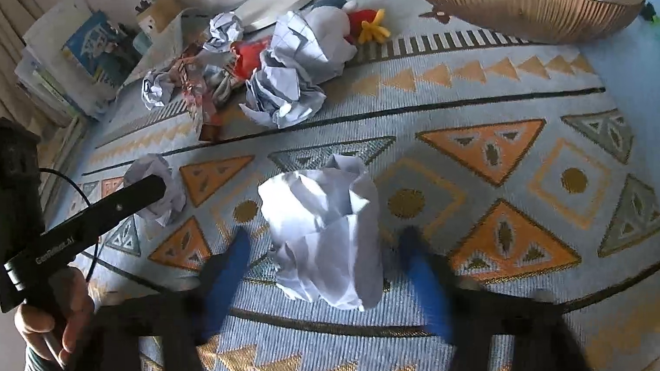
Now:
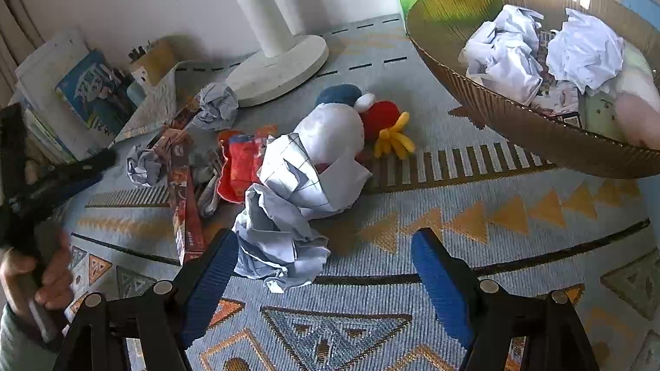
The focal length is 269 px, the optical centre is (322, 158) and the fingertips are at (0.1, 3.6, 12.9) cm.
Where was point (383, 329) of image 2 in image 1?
[373, 148]
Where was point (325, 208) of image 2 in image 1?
[321, 60]
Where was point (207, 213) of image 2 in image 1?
[221, 100]
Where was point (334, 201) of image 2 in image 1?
[328, 54]
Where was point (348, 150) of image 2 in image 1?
[339, 31]
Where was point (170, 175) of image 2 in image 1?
[185, 85]
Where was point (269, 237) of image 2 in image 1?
[279, 74]
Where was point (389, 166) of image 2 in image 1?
[371, 48]
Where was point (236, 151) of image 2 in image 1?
[246, 50]
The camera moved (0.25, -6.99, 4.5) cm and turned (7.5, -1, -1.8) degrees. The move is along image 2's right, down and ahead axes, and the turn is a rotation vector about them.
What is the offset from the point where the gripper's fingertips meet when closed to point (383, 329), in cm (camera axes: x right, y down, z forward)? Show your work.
Match in image 1: (373, 148)
Lens distortion: too large to triangulate
Estimated depth ≈ 11.2 cm
Right of the camera ≈ 3.1 cm
Down from the camera ≈ 8.6 cm
Offset = (right, down, depth) - fingertips = (3.1, 8.6, 11.2) - (0.1, 3.6, 12.9) = (3.0, 5.0, -1.7) cm
Between the fingers? no
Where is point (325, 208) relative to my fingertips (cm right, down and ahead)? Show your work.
Match in image 1: (321, 60)
Lens distortion: small
Without the rotation = (321, 60) rotated by (-7.5, 1, 1.8) degrees = (328, 98)
Disparity in y = 98 - 208 = -110 px
Pixels from centre = 98 - 158 = -60 px
Depth = (focal length × move down - pixels from centre × move ahead) / disparity = (269 × (-6.99) - (-60) × 4.5) / (-110) = (-1880.31 - (-270)) / (-110) = -1610.31 / (-110) = 14.6 cm
Right of the camera = (x - centre x) × depth / focal length = (325 - 322) × 14.6 / 269 = 0.2 cm
Down from the camera = (y - centre y) × depth / focal length = (208 - 158) × 14.6 / 269 = 2.7 cm
Offset = (right, down, depth) - fingertips = (0.2, 2.7, 14.6) - (0.1, 3.6, 12.9) = (0.1, -0.9, 1.7) cm
Between the fingers? no
